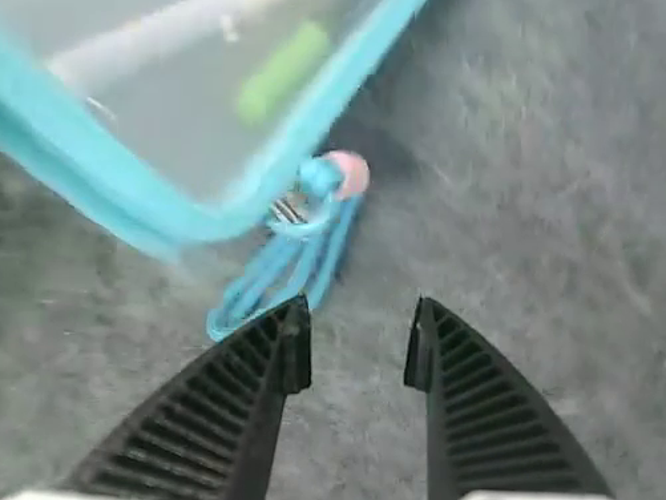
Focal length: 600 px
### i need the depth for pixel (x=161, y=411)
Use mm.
98

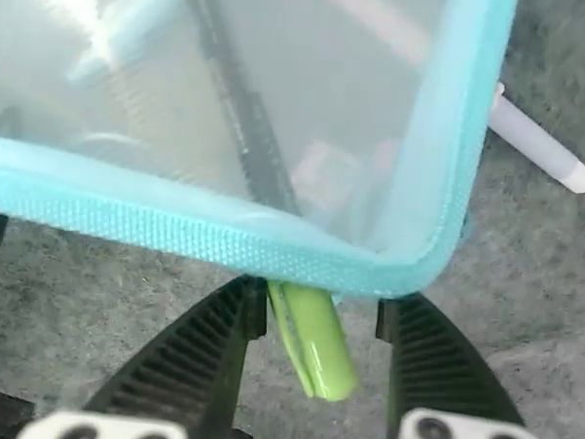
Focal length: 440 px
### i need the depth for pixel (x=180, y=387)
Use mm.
88

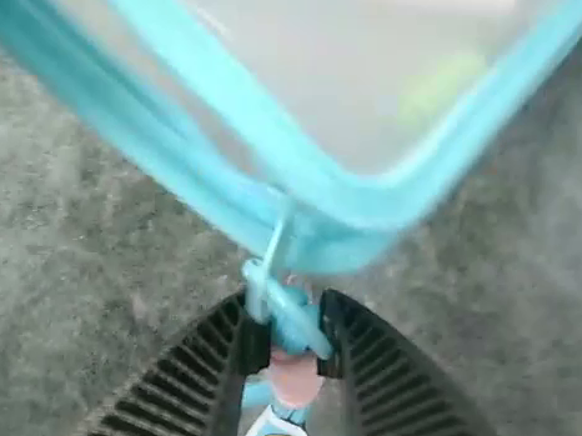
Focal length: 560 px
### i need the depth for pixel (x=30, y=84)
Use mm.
247

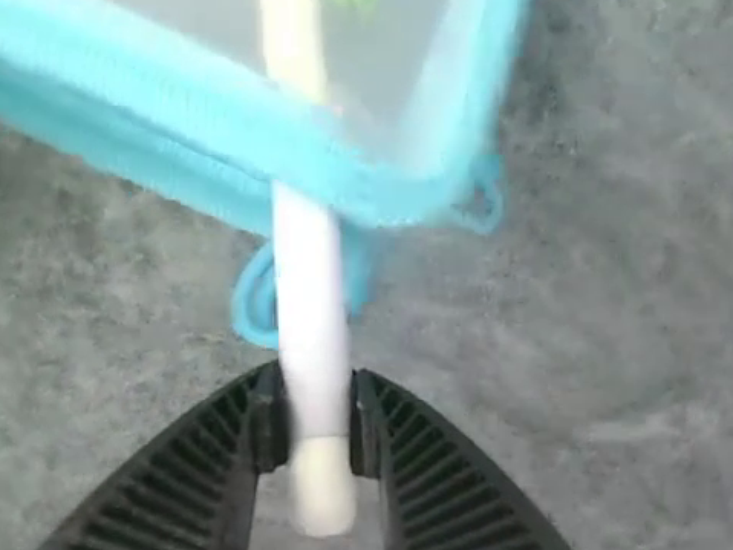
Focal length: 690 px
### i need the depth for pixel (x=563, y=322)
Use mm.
237

